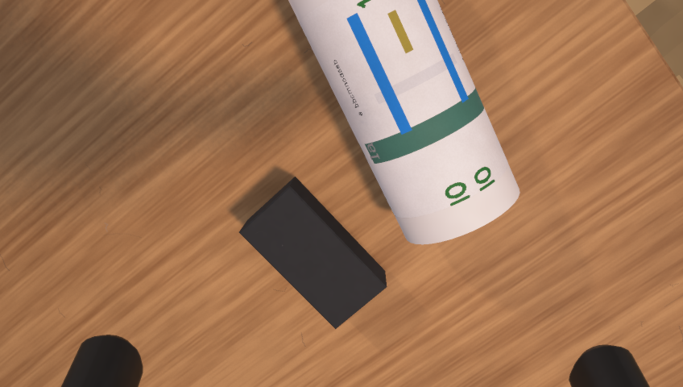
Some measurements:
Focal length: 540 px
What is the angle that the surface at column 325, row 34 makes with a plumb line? 46 degrees
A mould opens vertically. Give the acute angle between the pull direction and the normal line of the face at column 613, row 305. 0 degrees
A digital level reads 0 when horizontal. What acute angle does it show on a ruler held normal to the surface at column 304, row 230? 90 degrees
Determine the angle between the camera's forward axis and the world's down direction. 14 degrees
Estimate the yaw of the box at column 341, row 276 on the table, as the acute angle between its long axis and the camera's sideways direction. 47 degrees
